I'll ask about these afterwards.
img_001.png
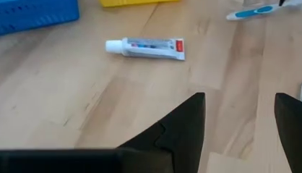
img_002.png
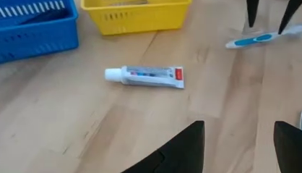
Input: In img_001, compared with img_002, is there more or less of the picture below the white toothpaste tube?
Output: More.
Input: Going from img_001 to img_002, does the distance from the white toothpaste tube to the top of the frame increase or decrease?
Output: Increase.
